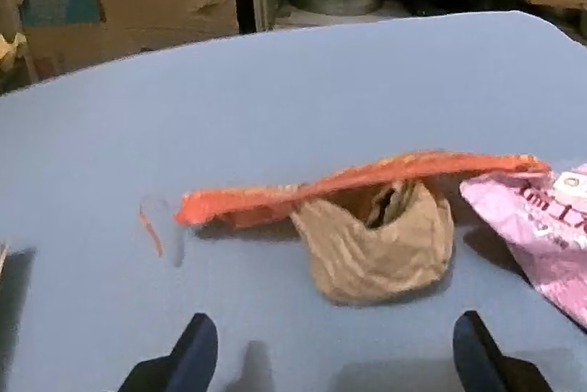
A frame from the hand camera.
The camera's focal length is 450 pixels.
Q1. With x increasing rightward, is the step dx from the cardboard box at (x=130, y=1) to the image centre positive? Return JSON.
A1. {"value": "yes"}

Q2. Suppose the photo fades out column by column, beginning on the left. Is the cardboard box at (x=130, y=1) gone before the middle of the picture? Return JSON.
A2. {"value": "yes"}

